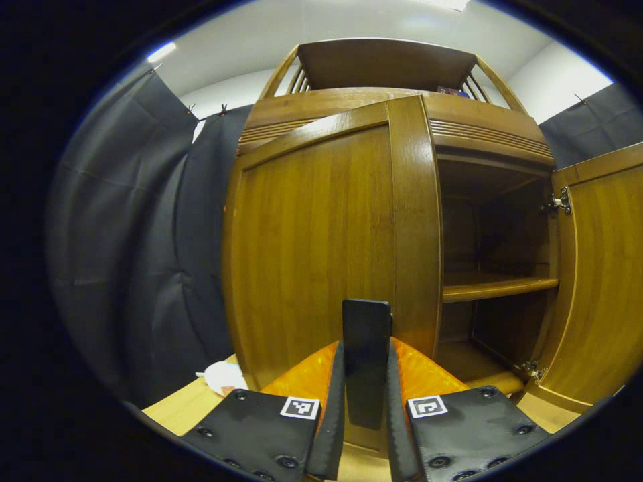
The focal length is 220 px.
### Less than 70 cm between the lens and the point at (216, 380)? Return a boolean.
True

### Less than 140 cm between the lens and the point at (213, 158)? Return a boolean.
True

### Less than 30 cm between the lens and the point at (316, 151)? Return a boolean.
True

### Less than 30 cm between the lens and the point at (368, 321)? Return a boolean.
True

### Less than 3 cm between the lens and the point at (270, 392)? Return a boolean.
False

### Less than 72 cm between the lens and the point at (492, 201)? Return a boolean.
True

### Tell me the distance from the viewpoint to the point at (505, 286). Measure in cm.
22.5 cm

